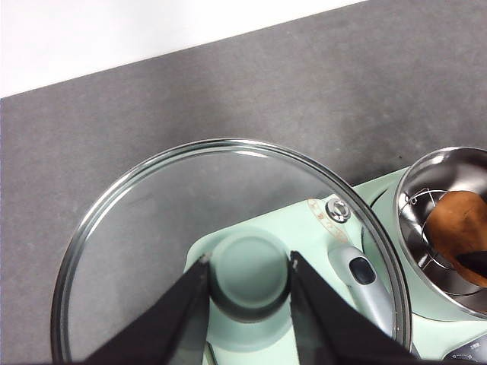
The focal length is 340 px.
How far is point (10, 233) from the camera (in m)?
0.42
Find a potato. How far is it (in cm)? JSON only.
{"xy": [459, 229], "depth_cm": 35.3}
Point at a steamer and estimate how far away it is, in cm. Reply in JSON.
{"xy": [425, 189], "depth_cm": 37.4}
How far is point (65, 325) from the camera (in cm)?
14.5
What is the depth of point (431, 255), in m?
0.37
